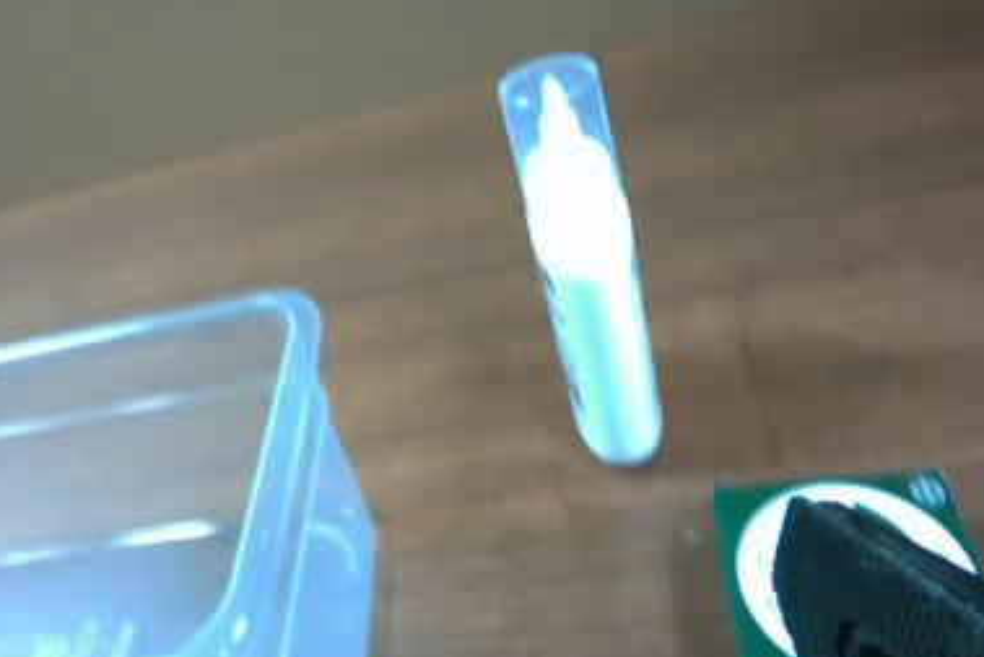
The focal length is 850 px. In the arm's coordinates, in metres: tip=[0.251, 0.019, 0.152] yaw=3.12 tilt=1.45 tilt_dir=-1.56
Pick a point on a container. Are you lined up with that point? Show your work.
Container: at (128, 440)
Where the gripper would land if lowered straight down: below the image
Error right in the image ~ -0.139 m
Error up in the image ~ 0.159 m
Image right, in the arm's axes = (cos(yaw), sin(yaw)) = (cos(3.12), sin(3.12)) = (-1.000, 0.022)
Image up, in the arm's axes = (-sin(yaw), cos(yaw)) = (-0.022, -1.000)
Move = error right * image right + error up * image up = -0.139 * (-1.000, 0.022) + 0.159 * (-0.022, -1.000) = (0.136, -0.162) m
New position = tip + move = (0.251, 0.019) + (0.136, -0.162) = (0.387, -0.143) m
Distance to move = sqrt(0.136**2 + (-0.162)**2) = 0.212 m
Lined up (within 0.02 m)? 0.212 >= 0.02, so no
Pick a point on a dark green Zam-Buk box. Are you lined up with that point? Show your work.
Dark green Zam-Buk box: at (907, 499)
Where the gripper would land if lowered straight down: below the image
Error right in the image ~ 0.103 m
Error up in the image ~ 0.093 m
Image right, in the arm's axes = (cos(yaw), sin(yaw)) = (cos(3.12), sin(3.12)) = (-1.000, 0.022)
Image up, in the arm's axes = (-sin(yaw), cos(yaw)) = (-0.022, -1.000)
Move = error right * image right + error up * image up = 0.103 * (-1.000, 0.022) + 0.093 * (-0.022, -1.000) = (-0.105, -0.091) m
New position = tip + move = (0.251, 0.019) + (-0.105, -0.091) = (0.146, -0.072) m
Distance to move = sqrt((-0.105)**2 + (-0.091)**2) = 0.139 m
Lined up (within 0.02 m)? 0.139 >= 0.02, so no
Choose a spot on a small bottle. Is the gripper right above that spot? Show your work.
Small bottle: at (577, 214)
Where the gripper would land if lowered straight down: below the image
Error right in the image ~ 0.037 m
Error up in the image ~ 0.150 m
Image right, in the arm's axes = (cos(yaw), sin(yaw)) = (cos(3.12), sin(3.12)) = (-1.000, 0.022)
Image up, in the arm's axes = (-sin(yaw), cos(yaw)) = (-0.022, -1.000)
Move = error right * image right + error up * image up = 0.037 * (-1.000, 0.022) + 0.150 * (-0.022, -1.000) = (-0.040, -0.149) m
New position = tip + move = (0.251, 0.019) + (-0.040, -0.149) = (0.211, -0.130) m
Distance to move = sqrt((-0.040)**2 + (-0.149)**2) = 0.154 m
Lined up (within 0.02 m)? 0.154 >= 0.02, so no
